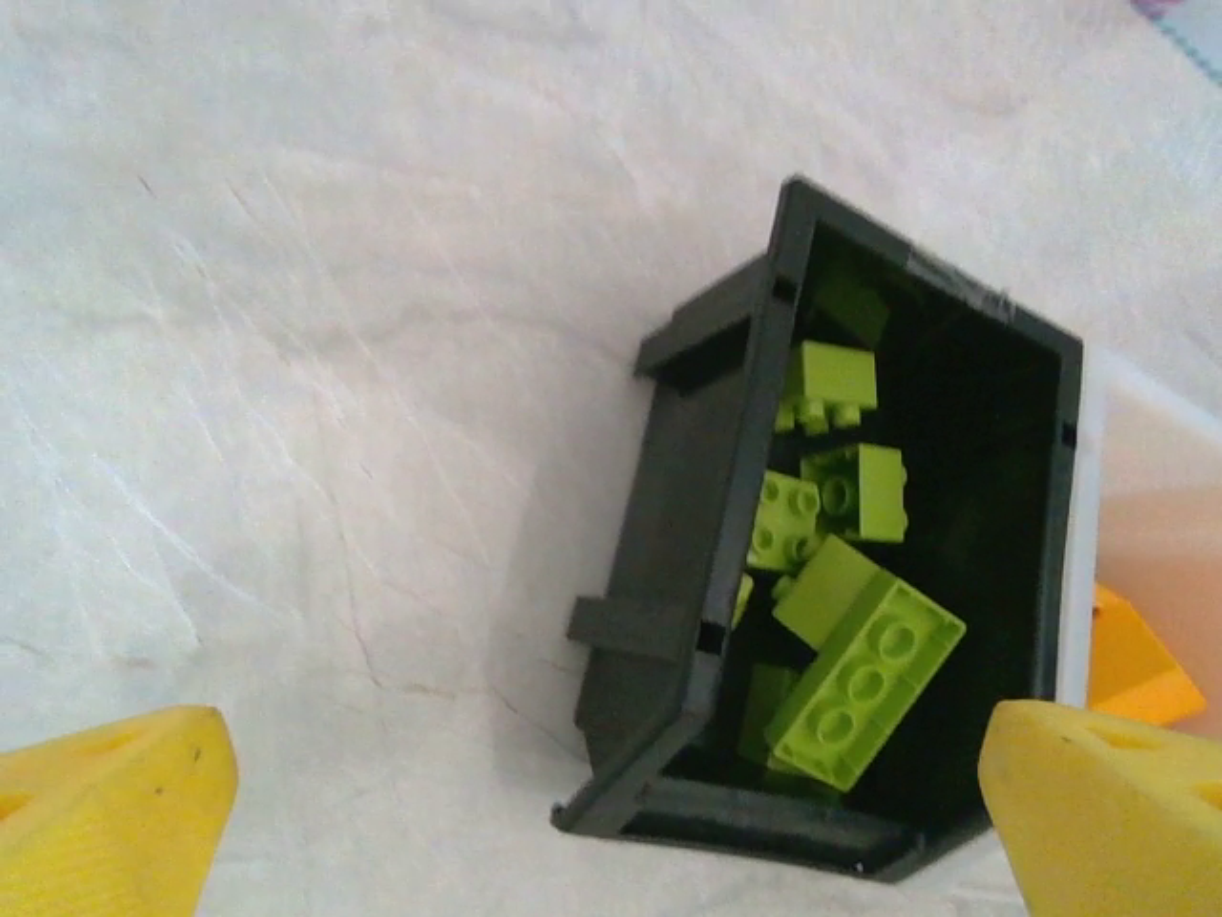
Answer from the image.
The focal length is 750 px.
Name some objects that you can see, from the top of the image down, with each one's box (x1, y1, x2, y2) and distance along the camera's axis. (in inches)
black plastic bin: [552, 180, 1083, 881], 10.2 in
green toy brick: [775, 342, 878, 436], 10.0 in
translucent plastic container: [1092, 353, 1222, 739], 12.1 in
green toy brick: [800, 445, 907, 543], 9.9 in
green toy brick: [747, 472, 819, 573], 9.7 in
green toy brick: [771, 537, 882, 650], 9.2 in
green toy brick: [766, 571, 966, 791], 8.8 in
orange toy brick: [1088, 585, 1207, 726], 10.4 in
green toy brick: [737, 665, 802, 774], 9.5 in

